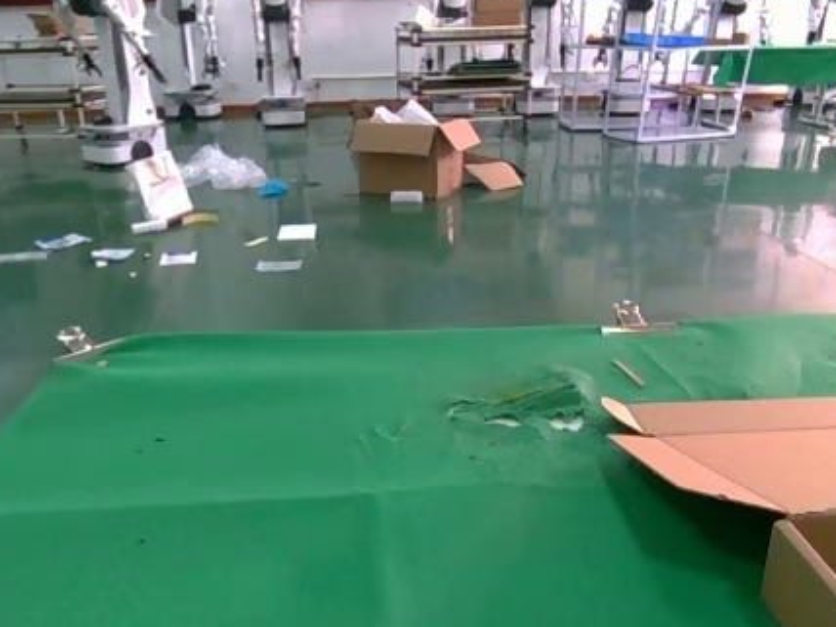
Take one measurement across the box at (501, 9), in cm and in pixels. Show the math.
Actual size: about 30.9 cm
Endpoints: (475, 9), (524, 9)
Size in the image = 524 - 475 = 49 px
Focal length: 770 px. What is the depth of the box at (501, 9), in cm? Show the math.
Distance from the camera = focal length * actual size / size in the image = 770 * 30.9 / 49 = 485.6 cm
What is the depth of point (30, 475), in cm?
58.5
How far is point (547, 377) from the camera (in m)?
0.715
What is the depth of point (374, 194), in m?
3.910
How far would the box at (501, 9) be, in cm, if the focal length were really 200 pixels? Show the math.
Distance from the camera = focal length * actual size / size in the image = 200 * 30.9 / 49 = 126.1 cm
